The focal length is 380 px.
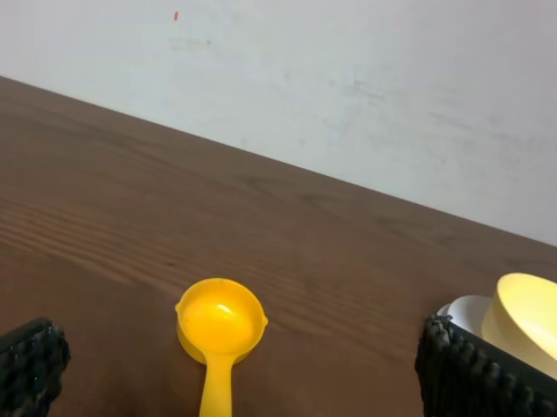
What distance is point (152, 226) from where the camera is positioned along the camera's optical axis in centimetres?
37.5

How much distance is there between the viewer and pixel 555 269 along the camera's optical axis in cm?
58.4

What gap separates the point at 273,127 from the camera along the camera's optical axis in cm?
59.4

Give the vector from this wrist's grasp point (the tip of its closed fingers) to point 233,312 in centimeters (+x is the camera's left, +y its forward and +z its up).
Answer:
(2.8, 21.3, -5.1)

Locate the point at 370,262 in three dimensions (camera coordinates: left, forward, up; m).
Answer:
(-0.106, 0.447, -0.062)

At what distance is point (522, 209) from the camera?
0.639 m

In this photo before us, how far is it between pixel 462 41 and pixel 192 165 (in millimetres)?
398

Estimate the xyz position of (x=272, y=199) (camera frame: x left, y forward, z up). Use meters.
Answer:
(0.009, 0.499, 0.011)

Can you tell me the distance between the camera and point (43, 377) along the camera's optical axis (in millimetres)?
83

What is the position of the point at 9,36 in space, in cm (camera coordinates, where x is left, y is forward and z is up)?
(41.6, 54.4, 26.8)

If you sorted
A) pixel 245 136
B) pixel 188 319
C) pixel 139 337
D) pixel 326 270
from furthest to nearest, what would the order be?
pixel 245 136 → pixel 326 270 → pixel 188 319 → pixel 139 337

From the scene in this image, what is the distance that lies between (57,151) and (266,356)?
35.3 cm

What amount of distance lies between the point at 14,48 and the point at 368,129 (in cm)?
56.6

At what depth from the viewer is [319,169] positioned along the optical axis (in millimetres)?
624

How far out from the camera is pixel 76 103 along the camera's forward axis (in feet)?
1.856

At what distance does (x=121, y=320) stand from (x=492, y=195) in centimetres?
58.9

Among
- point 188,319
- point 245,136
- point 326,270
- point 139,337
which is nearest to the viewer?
point 139,337

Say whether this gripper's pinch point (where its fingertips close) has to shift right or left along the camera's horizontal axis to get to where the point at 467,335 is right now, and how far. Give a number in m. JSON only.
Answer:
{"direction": "right", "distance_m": 0.051}

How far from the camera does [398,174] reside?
621mm

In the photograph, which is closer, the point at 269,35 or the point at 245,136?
the point at 269,35

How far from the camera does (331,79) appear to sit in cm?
55.4

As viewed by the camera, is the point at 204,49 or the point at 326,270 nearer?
the point at 326,270

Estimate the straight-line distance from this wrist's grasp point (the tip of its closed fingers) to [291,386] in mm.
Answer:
205

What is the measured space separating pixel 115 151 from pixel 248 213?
200mm

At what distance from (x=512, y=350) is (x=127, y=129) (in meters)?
0.522

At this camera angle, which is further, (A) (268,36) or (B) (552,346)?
(A) (268,36)

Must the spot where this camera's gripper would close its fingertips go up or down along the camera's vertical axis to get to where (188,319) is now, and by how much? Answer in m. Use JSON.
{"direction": "down", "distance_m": 0.053}
